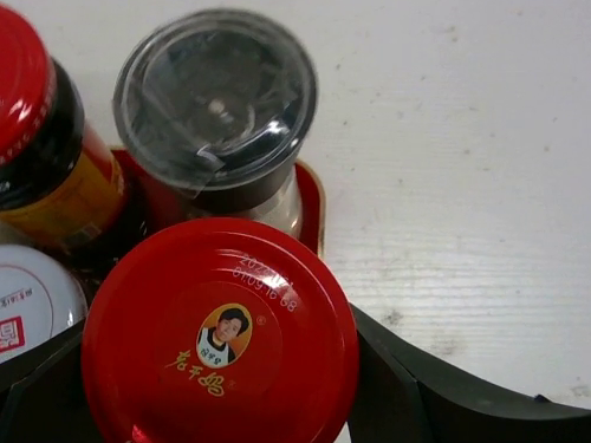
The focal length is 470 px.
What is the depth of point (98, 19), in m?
0.319
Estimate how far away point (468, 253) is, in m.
0.256
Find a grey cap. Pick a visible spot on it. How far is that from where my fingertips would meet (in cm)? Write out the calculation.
Where the fingertips would meet: at (227, 316), depth ≈ 14.9 cm
Grey cap: at (214, 92), depth ≈ 13.9 cm
Forward = object depth - fingertip depth = 13.9 - 14.9 = -1.0 cm
Right of the fingertips ≈ -0.4 cm
Down from the fingertips ≈ -6.8 cm
Straight-line distance = √(forward² + right² + down²) = √((-1.0)² + (-0.4)² + (-6.8)²) = 6.9 cm
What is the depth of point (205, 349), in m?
0.100
